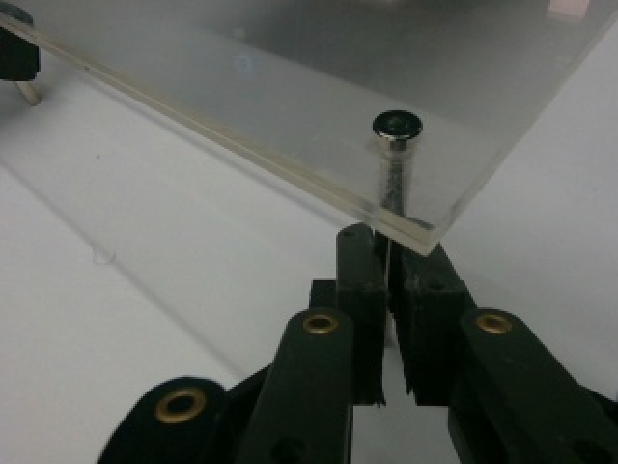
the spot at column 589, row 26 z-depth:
17 cm
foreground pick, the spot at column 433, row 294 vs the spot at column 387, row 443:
the spot at column 433, row 294
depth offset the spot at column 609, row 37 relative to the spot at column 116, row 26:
-9 cm
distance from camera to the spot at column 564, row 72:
16 cm
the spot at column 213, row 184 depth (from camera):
17 cm
